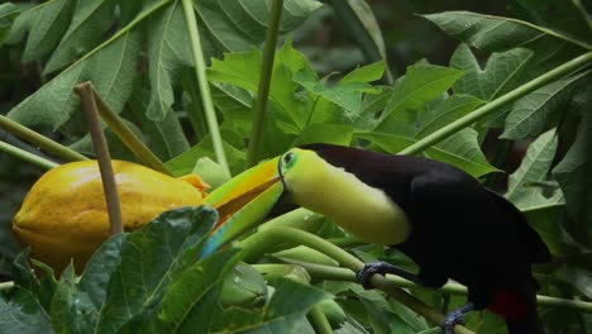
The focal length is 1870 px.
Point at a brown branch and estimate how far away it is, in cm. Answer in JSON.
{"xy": [101, 156], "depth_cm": 213.4}
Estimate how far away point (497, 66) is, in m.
2.80
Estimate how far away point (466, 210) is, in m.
2.42
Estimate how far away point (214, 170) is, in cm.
249.7
